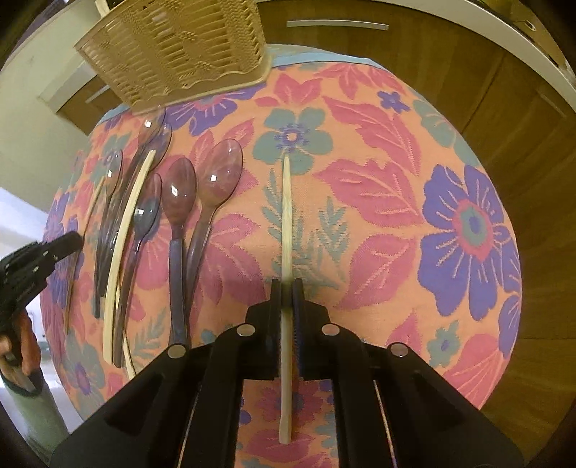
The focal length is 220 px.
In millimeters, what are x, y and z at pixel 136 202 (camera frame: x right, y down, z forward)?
(-128, -27, 156)

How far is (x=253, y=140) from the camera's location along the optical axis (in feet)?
0.533

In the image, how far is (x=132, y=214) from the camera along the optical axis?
0.152 meters

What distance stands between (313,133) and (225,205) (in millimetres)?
86

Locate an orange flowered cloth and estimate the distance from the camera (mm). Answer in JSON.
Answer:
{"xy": [378, 180], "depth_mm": 140}

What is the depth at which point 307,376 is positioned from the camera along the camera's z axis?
6.6 centimetres

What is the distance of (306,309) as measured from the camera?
9.2 centimetres

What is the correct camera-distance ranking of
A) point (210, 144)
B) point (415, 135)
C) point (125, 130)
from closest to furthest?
1. point (415, 135)
2. point (210, 144)
3. point (125, 130)

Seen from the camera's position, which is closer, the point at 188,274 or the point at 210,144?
the point at 188,274

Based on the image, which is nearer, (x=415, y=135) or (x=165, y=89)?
(x=415, y=135)

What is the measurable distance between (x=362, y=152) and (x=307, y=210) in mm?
61

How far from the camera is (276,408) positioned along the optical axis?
4.35 inches

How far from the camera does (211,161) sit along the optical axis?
16.3cm

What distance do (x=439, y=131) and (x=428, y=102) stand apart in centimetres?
4.1

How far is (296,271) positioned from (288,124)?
0.114 metres

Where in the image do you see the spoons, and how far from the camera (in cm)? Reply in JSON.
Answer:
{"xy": [220, 169], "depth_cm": 15.9}

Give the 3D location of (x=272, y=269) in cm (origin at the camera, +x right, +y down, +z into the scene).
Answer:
(-0.9, 2.2, 13.5)

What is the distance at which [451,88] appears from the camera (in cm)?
25.5

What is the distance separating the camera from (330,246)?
5.26 inches
